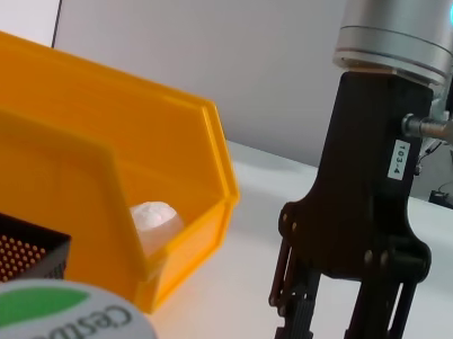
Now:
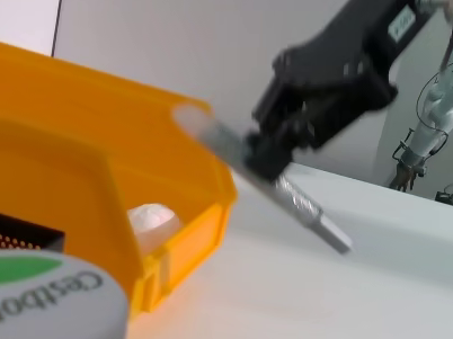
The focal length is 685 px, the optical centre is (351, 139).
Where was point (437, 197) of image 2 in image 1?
[432, 197]
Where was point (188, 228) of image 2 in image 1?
[191, 228]
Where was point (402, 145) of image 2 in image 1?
hidden
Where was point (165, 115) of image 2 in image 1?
[169, 113]
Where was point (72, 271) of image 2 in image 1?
[100, 306]
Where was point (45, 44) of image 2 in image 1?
[46, 33]
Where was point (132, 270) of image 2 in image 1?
[135, 273]
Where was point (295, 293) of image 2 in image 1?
hidden
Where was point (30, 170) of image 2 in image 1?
[34, 167]
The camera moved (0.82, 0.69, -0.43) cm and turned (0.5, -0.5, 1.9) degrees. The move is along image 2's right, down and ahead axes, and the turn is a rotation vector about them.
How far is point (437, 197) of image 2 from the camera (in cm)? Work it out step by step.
Same point in image 1: (432, 197)
Lens distortion: small
With the camera's turn undone = (432, 197) rotated by (-0.5, 0.5, -1.9) degrees = (440, 200)
Parallax in x = 440 - 437 = 3 px, too small to triangulate
Depth by eye ~ 226.9 cm
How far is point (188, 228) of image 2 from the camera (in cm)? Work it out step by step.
Same point in image 1: (191, 228)
Lens distortion: small
With the camera's turn undone = (191, 228) rotated by (-0.5, 0.5, -1.9) degrees = (200, 239)
Parallax in x = 200 - 188 = 12 px
Pixels from centre = 200 - 351 = -151 px
Depth = (focal length * move right - pixels from centre * move ahead) / parallax = (685 * 0.82 - (-151) * (-0.43)) / 12 = (561.7 - 64.93) / 12 = 496.77 / 12 = 41.4 cm
